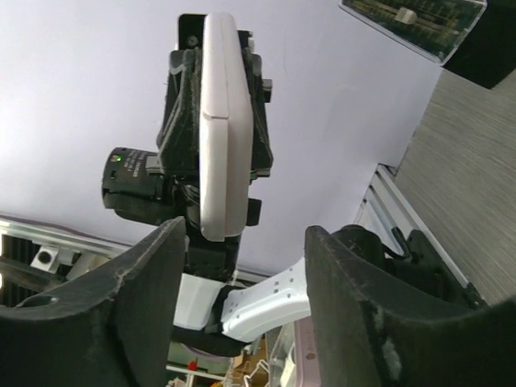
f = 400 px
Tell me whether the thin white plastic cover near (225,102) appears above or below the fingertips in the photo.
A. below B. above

B

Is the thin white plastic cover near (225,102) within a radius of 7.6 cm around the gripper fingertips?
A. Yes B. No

A

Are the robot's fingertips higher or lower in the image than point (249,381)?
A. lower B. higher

B

